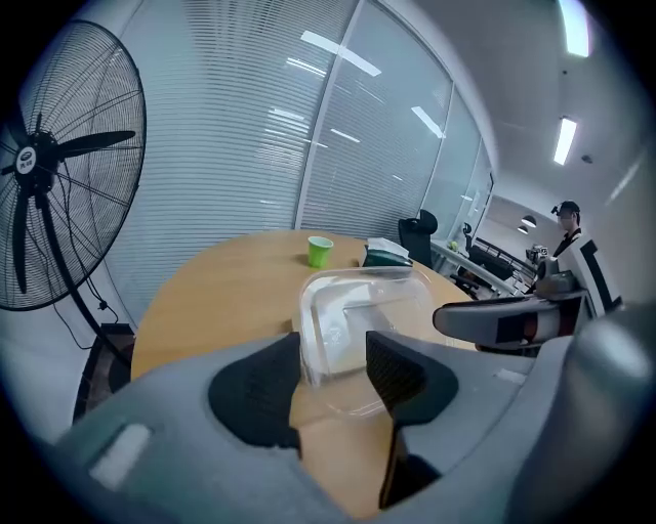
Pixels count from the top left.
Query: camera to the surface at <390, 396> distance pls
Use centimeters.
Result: 6.5 centimeters
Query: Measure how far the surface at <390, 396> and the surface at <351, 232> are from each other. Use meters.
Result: 0.977 meters
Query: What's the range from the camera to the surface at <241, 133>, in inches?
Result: 18.8 inches
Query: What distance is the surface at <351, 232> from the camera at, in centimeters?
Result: 100.2 centimeters
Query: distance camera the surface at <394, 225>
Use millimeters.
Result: 1170 millimeters
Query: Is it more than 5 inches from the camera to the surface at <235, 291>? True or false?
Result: True
